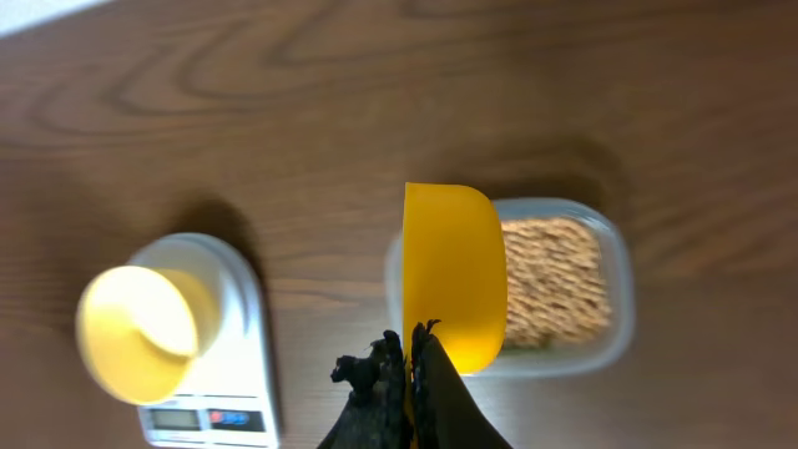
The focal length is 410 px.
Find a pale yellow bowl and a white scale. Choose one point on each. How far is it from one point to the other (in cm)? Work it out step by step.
Pale yellow bowl: at (142, 342), depth ≈ 38.6 cm
White scale: at (217, 415), depth ≈ 40.4 cm
Offset in the image plane ≈ 10.2 cm
Depth offset = 40.4 − 38.6 = 1.8 cm
Total distance = √(offset in the image plane² + depth offset²) = √(10.2² + 1.8²) = 10.4 cm
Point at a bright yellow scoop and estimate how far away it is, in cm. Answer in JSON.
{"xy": [458, 303], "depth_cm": 11.0}
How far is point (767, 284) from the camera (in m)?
0.30
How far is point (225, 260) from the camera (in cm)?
38.0
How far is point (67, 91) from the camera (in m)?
0.45
